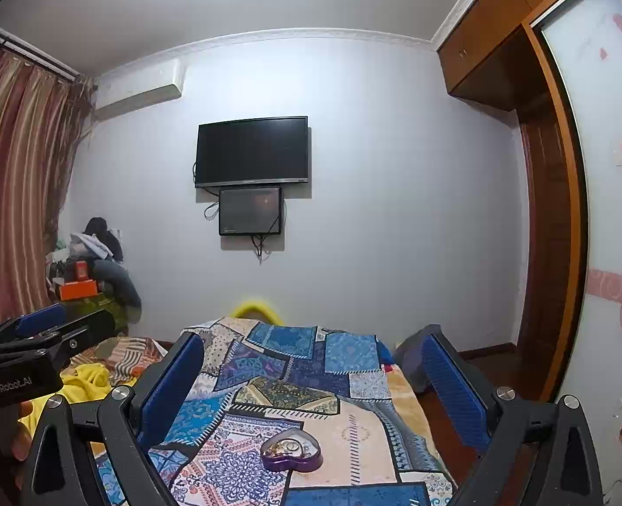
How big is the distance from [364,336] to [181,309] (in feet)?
4.310

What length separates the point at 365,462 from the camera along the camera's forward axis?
334 mm

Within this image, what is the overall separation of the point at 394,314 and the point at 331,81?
163.6cm

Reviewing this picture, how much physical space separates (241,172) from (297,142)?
38.7 centimetres

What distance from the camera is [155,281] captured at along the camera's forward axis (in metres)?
1.681

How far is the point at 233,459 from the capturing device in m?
0.353

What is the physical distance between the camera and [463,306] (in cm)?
169.5

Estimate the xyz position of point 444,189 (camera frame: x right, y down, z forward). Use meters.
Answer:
(0.895, -0.436, 1.636)

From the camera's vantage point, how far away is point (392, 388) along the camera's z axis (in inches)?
28.94

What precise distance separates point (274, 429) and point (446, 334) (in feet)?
5.444

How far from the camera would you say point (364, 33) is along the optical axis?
1519mm

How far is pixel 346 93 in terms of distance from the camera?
5.235 ft

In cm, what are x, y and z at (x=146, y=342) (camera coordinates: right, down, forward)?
(-79.7, 42.9, 108.8)

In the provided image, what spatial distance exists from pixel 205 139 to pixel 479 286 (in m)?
2.132

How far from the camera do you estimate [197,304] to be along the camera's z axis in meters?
1.693

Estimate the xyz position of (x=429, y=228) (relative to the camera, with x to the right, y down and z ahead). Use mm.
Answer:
(773, -164, 1653)

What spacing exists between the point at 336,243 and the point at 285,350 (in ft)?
2.812

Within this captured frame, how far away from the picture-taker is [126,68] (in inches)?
60.50

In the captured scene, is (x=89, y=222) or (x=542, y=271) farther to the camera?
(x=89, y=222)

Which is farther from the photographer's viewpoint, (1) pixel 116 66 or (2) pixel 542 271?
(1) pixel 116 66
